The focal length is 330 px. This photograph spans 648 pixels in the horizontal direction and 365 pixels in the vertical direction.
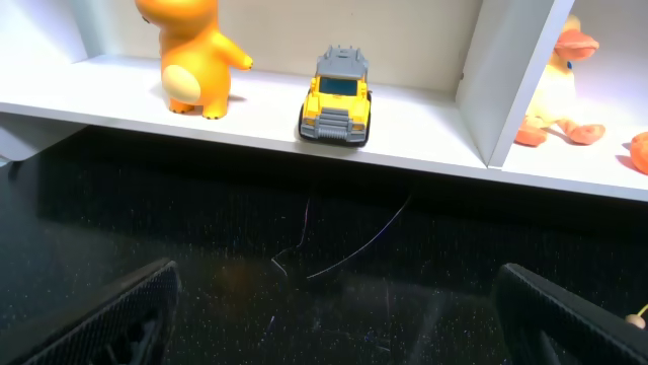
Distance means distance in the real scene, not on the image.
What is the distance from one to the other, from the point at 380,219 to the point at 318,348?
0.163 metres

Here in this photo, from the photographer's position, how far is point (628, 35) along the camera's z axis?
13.44 inches

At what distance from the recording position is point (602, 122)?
0.387 m

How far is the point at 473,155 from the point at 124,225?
13.82 inches

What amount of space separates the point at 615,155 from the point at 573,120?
0.050 m

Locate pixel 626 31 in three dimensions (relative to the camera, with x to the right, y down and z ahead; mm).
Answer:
(322, -157, 340)

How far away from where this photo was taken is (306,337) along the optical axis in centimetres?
24.7

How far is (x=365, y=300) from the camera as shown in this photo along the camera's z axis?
10.88 inches

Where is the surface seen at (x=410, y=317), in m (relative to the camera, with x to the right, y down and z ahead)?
(0.076, 0.109, 0.265)

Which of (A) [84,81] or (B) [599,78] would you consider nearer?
(B) [599,78]

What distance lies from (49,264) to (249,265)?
0.578 feet

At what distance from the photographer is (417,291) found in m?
0.286

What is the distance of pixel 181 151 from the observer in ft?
1.491

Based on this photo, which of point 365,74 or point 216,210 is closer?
point 365,74

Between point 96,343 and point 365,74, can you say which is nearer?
point 96,343

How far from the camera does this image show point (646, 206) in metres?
0.411

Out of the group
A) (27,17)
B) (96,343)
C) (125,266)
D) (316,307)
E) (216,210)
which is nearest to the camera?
(96,343)

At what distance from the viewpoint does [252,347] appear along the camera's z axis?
0.238 meters

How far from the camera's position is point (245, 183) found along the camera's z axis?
40.5cm

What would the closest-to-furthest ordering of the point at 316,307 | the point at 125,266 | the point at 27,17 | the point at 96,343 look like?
the point at 96,343 → the point at 316,307 → the point at 125,266 → the point at 27,17

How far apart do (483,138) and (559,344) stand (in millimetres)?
269

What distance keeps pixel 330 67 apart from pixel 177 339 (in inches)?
9.70

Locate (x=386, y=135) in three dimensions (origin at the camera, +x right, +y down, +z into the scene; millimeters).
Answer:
(69, -48, 328)
